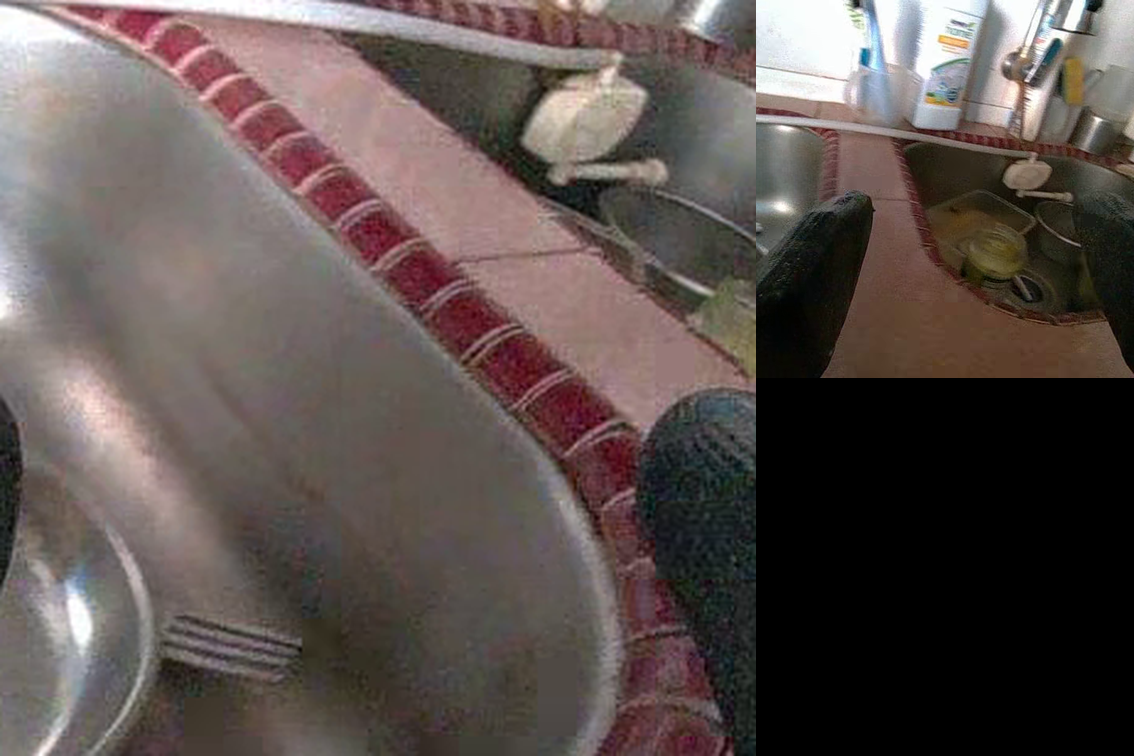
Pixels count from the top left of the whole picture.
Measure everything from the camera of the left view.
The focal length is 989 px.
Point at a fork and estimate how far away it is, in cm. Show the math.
Position in the image: (227, 644)
Opposite edges: (162, 637), (295, 660)
Span in the image = sqrt((295 - 162)^2 + (660 - 637)^2) = 135 px
Physical span: about 4.6 cm
Depth = focal length * physical span / span in the image = 989 * 4.6 / 135 = 33.7 cm
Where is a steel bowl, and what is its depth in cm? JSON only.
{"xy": [54, 641], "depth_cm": 31.7}
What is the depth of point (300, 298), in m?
0.304
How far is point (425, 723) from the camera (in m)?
0.272
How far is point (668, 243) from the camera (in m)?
0.615
